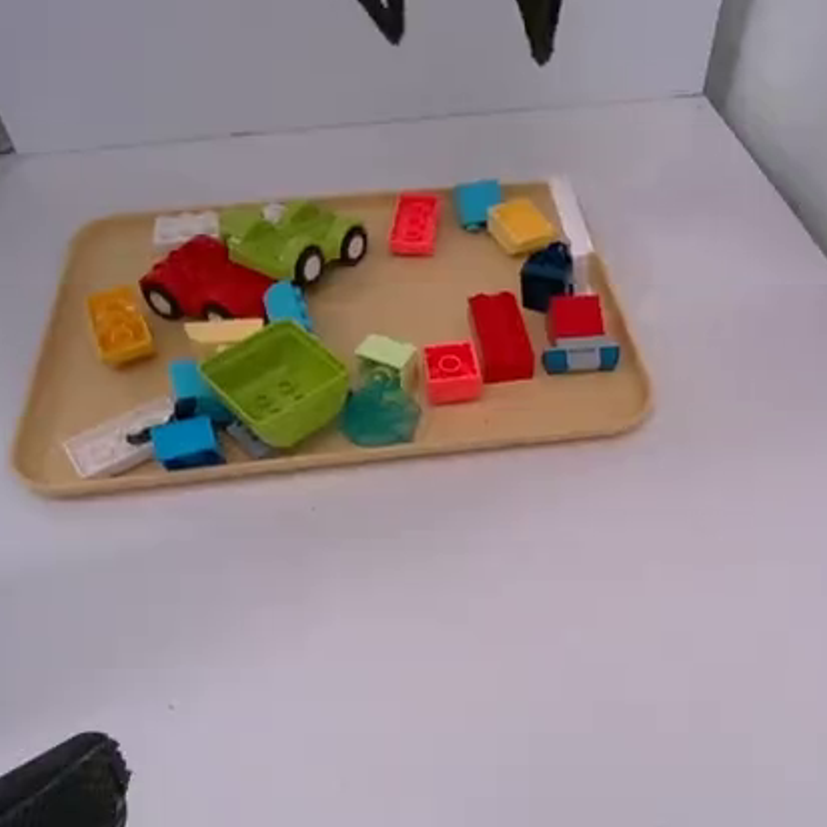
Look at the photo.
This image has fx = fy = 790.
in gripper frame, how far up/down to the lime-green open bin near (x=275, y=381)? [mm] Down by 76 millimeters
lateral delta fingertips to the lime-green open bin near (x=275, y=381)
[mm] Left by 137 millimeters
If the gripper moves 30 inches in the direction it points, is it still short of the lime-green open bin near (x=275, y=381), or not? Nope
